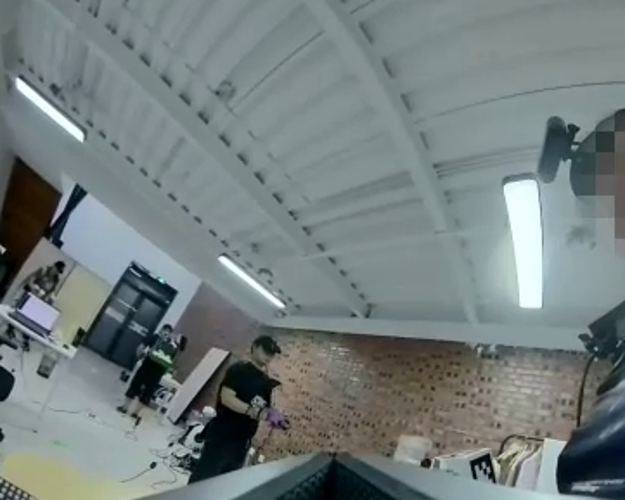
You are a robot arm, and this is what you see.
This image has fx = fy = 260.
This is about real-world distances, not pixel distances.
- spatial distance pixel x=419, y=447 to pixel x=199, y=172: 12 feet
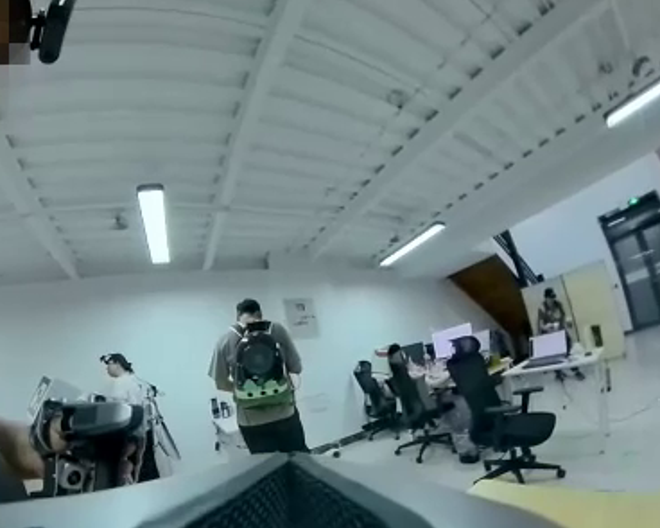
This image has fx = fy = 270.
- spatial distance pixel x=312, y=92 to pixel x=323, y=336: 10 feet
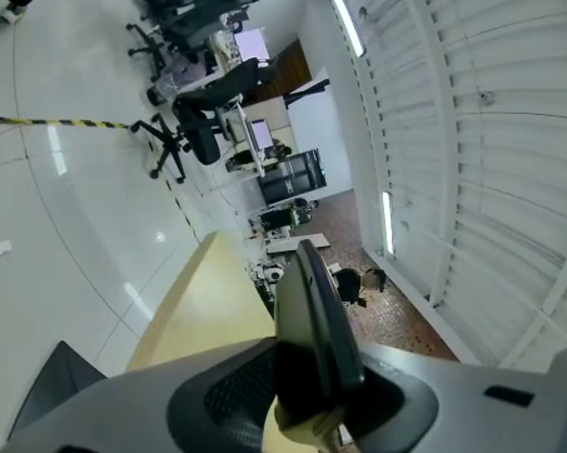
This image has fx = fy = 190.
- spatial distance pixel x=351, y=99 to pixel x=357, y=113: 1 foot
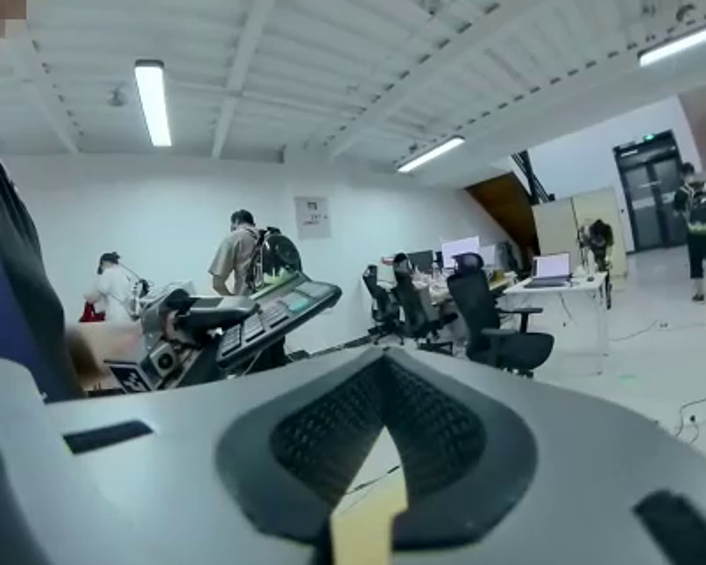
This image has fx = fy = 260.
- spatial distance pixel x=402, y=29 to pixel x=314, y=222: 8 feet
